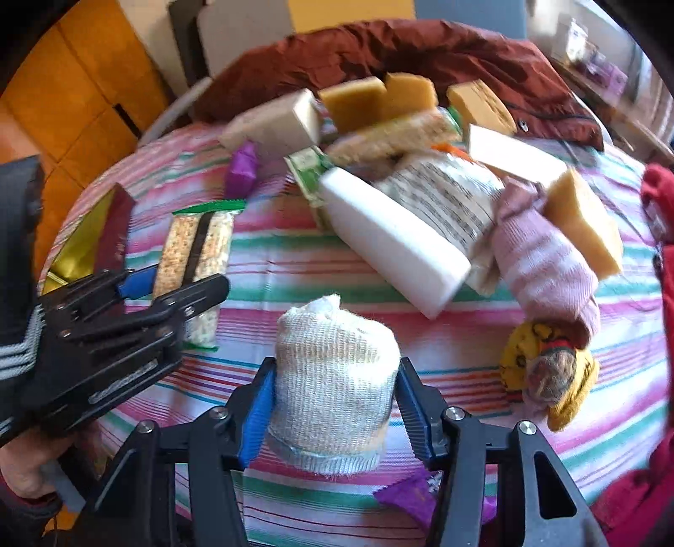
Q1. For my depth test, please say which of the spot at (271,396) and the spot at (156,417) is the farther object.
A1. The spot at (156,417)

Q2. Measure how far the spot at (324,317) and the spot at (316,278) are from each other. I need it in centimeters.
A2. Approx. 8 cm

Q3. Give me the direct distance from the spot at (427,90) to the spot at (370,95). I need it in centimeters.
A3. Approx. 6 cm

